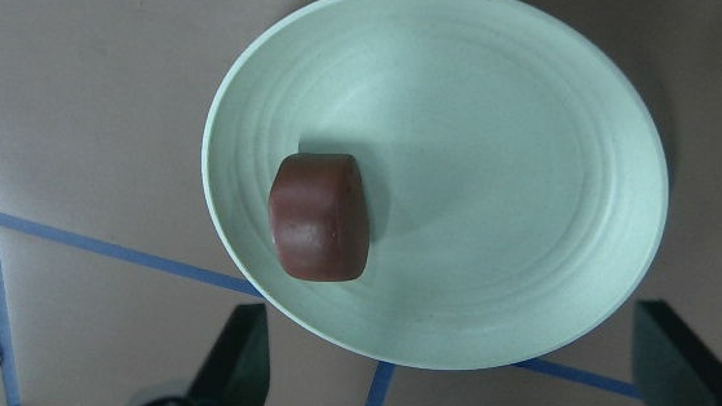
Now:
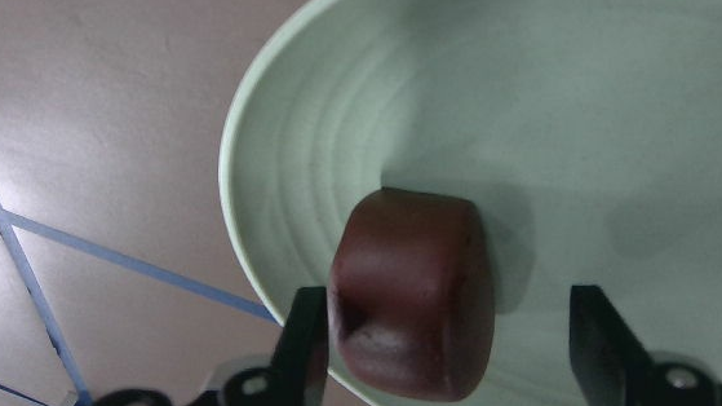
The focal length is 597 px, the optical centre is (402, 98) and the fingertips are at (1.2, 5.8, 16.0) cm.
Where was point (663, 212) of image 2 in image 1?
[455, 151]
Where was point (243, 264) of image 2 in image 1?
[210, 209]
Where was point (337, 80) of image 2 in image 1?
[276, 81]
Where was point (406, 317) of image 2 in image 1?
[316, 215]
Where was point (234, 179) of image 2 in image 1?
[210, 150]
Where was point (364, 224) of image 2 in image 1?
[289, 166]
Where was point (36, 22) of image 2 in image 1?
[72, 55]
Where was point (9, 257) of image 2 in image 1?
out of view
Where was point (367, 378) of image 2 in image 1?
[295, 268]
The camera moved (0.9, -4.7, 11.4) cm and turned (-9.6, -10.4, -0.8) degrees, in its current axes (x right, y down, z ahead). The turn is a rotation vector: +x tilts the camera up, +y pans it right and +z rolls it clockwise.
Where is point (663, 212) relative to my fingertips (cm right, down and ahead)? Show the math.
Same point in image 1: (455, 151)
Lens distortion: small
Without the rotation = (455, 151) rotated by (9.6, 10.4, 0.8) degrees = (567, 52)
Disparity in y = 52 - 212 = -160 px
Pixels from centre = 52 - 98 = -46 px
Depth = (focal length * move down - pixels from centre * move ahead) / disparity = (597 * (-4.7) - (-46) * 11.4) / (-160) = (-2805.9 - (-524.4)) / (-160) = -2281.5 / (-160) = 14.3 cm
Right of the camera = (x - centre x) * depth / focal length = (663 - 402) * 14.3 / 597 = 6.3 cm
Down from the camera = (y - centre y) * depth / focal length = (212 - 98) * 14.3 / 597 = 2.7 cm
Offset = (right, down, depth) - fingertips = (6.3, 2.7, 14.3) - (1.2, 5.8, 16.0) = (5.1, -3.1, -1.7) cm
Between the fingers? no
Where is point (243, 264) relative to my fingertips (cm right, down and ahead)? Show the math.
Same point in image 1: (210, 209)
Lens distortion: small
Without the rotation = (210, 209) rotated by (9.6, 10.4, 0.8) degrees = (326, 103)
Disparity in y = 103 - 264 = -161 px
Pixels from centre = 103 - 98 = 5 px
Depth = (focal length * move down - pixels from centre * move ahead) / disparity = (597 * (-4.7) - 5 * 11.4) / (-161) = (-2805.9 - 57) / (-161) = -2862.9 / (-161) = 17.8 cm
Right of the camera = (x - centre x) * depth / focal length = (243 - 402) * 17.8 / 597 = -4.7 cm
Down from the camera = (y - centre y) * depth / focal length = (264 - 98) * 17.8 / 597 = 4.9 cm
Offset = (right, down, depth) - fingertips = (-4.7, 4.9, 17.8) - (1.2, 5.8, 16.0) = (-5.9, -0.9, 1.8) cm
Between the fingers? no
